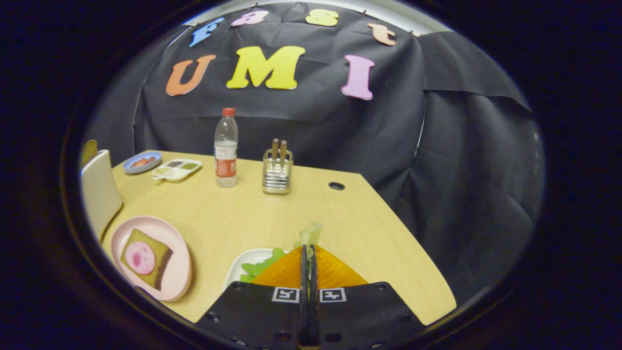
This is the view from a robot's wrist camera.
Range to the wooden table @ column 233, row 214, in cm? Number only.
30
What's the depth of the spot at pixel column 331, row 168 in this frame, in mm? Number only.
821
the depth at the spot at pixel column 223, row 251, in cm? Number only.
20
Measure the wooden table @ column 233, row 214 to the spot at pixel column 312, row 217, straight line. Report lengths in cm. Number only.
18
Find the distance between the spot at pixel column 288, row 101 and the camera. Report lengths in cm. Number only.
65
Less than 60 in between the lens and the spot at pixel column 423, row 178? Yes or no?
Yes.
